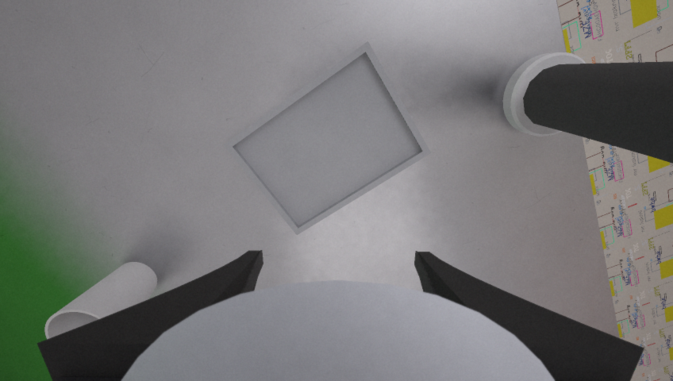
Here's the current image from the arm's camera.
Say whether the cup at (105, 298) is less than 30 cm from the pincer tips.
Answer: No
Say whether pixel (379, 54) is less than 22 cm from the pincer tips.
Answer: No
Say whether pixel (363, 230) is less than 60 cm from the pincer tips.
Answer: Yes
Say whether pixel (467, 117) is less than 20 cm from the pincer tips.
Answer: No
